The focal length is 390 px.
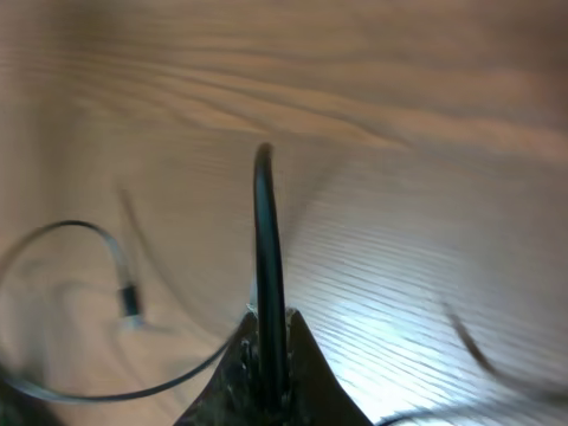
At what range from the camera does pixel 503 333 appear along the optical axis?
0.20 meters

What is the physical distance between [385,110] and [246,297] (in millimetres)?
166

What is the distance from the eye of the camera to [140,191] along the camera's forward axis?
1.176 feet

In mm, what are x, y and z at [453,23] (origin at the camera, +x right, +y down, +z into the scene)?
(92, -104, 212)

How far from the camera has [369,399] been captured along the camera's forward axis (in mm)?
242

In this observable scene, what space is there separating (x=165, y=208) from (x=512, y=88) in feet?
0.89

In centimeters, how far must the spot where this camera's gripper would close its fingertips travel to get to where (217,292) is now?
22.1

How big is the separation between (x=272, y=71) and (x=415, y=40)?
0.326ft

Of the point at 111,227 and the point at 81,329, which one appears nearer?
the point at 111,227

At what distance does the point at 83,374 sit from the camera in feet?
1.38

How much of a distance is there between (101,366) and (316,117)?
34.7 cm

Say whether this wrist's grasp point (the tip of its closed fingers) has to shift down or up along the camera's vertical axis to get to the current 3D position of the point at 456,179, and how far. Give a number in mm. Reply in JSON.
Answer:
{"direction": "up", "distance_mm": 53}

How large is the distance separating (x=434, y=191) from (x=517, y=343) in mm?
88

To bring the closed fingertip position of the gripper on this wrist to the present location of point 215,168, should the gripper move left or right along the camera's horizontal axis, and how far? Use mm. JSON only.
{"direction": "left", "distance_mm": 50}

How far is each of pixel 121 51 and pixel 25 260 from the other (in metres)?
0.31

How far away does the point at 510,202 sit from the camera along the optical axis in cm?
20.0

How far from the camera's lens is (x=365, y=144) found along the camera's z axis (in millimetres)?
241

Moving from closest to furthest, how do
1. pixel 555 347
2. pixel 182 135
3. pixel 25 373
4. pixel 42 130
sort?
pixel 555 347
pixel 182 135
pixel 42 130
pixel 25 373

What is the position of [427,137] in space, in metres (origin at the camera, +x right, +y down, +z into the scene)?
(0.081, -0.043, 0.221)

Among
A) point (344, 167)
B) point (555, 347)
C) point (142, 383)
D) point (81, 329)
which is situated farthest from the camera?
point (81, 329)

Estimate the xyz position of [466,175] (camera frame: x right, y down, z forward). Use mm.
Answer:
(98, -20, 210)

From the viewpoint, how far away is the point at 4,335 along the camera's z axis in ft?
1.75

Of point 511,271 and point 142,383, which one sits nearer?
point 511,271

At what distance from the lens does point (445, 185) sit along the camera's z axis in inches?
8.52

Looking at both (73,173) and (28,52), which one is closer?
(73,173)

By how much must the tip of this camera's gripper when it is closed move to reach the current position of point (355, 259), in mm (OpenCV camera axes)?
(50, -5, 150)

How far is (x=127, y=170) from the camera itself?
1.212 ft
